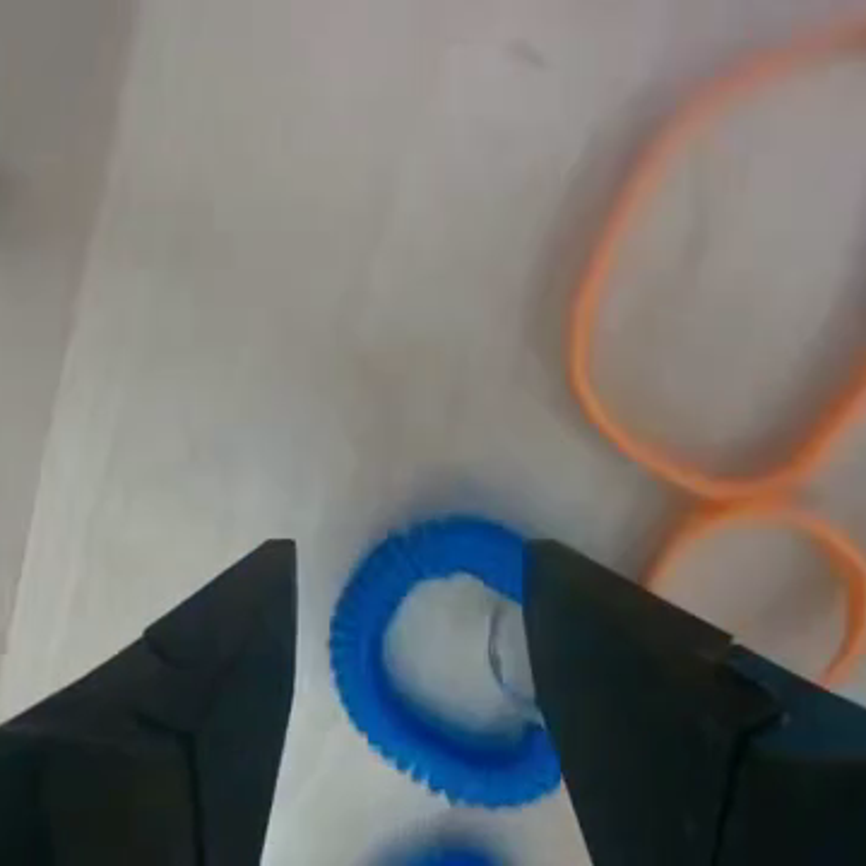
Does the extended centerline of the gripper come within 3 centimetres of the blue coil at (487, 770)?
nope

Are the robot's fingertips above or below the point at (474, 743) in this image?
above

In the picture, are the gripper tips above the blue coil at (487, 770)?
yep

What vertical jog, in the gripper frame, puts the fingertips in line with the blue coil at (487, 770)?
4.9 centimetres down

